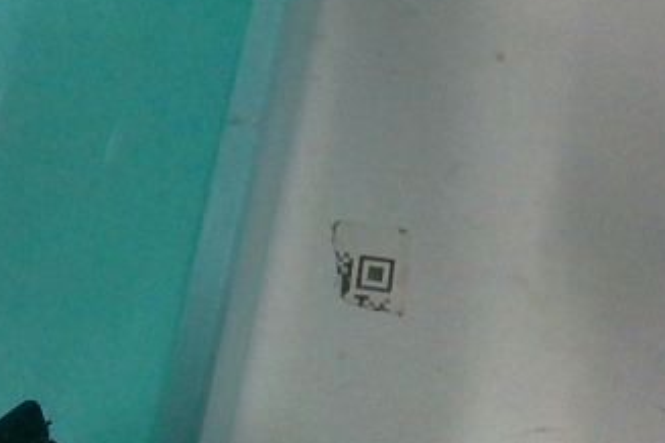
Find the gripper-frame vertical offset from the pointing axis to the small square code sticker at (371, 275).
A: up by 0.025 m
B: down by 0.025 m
B

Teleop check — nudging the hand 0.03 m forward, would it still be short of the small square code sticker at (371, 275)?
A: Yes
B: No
A

